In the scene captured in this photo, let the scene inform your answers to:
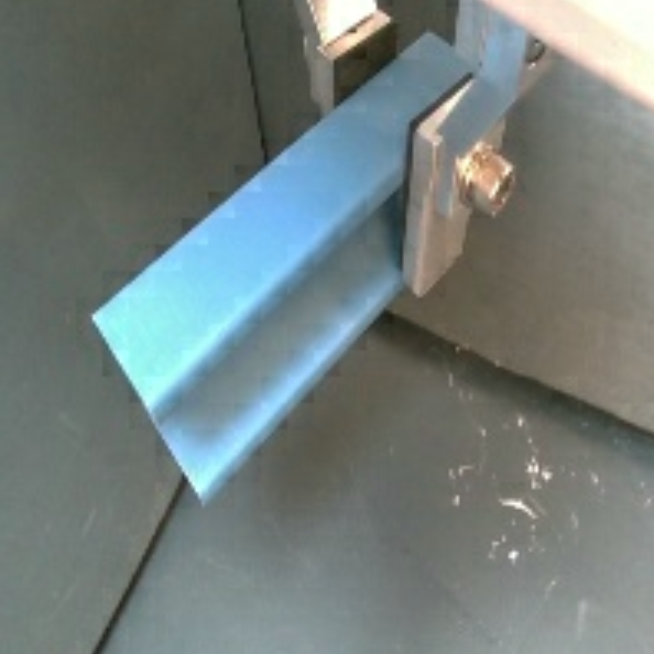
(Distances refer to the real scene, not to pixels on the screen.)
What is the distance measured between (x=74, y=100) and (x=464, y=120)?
158 mm

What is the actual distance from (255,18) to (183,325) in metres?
0.180

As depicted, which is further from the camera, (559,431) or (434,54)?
(559,431)

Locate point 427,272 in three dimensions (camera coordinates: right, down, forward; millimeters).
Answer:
(29, -12, 146)

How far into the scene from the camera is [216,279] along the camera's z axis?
11.7cm

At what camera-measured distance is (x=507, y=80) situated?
0.351 ft

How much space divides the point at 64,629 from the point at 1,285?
0.094m

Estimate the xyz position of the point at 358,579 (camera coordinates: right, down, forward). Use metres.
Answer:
(0.013, 0.075, 0.203)

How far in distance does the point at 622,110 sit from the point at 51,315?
0.744 ft

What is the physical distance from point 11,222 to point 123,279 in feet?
0.133

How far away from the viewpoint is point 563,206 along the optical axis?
0.685 ft

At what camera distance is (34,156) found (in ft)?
0.638

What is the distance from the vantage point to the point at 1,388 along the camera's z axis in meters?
0.184

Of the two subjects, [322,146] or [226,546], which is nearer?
[322,146]

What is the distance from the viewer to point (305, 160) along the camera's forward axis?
0.426ft

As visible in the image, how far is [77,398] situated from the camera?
0.198m

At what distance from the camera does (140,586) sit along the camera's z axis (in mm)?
211

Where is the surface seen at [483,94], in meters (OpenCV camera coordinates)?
(0.035, -0.039, 0.114)

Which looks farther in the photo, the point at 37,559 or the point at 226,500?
the point at 226,500

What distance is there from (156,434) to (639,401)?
19.9 cm

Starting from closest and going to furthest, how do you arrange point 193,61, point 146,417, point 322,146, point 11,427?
point 322,146 < point 11,427 < point 146,417 < point 193,61

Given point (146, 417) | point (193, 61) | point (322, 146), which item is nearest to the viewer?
point (322, 146)

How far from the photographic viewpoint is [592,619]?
18.8 cm
